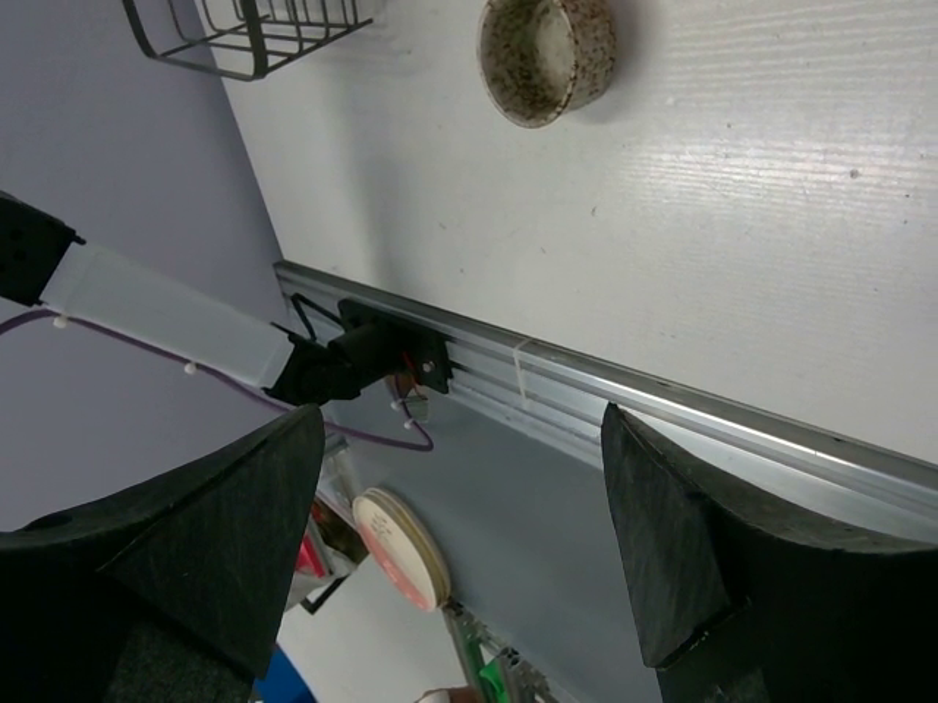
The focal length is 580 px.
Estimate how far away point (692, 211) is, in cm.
31.2
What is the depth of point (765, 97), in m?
0.260
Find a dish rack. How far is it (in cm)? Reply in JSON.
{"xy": [255, 37], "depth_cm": 35.4}
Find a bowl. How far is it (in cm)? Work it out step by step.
Location: (545, 50)
Opposite edges: (481, 63), (614, 63)
Size in pixels = 614 − 481 = 133 px
Real size ≈ 7.5 cm
Distance from the camera = focal length × real size / size in pixels = 580 × 7.5 / 133 = 32.7 cm
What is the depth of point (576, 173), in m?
0.360
